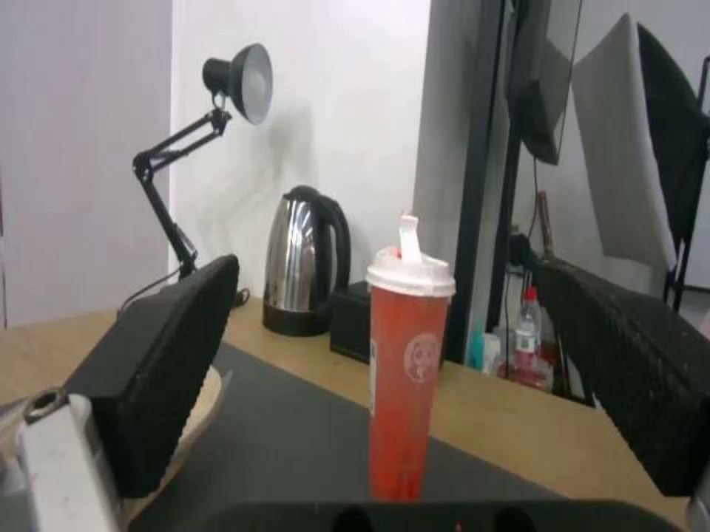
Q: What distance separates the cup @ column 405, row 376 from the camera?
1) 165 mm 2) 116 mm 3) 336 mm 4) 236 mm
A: 3
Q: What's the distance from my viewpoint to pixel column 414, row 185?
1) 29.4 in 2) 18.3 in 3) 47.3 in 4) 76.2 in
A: 1
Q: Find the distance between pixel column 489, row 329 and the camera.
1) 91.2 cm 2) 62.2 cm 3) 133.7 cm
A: 3
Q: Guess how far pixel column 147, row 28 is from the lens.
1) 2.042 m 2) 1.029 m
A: 2
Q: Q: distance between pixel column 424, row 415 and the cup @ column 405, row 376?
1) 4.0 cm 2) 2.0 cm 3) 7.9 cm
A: 1
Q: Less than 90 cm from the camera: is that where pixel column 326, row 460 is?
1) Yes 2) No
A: 1
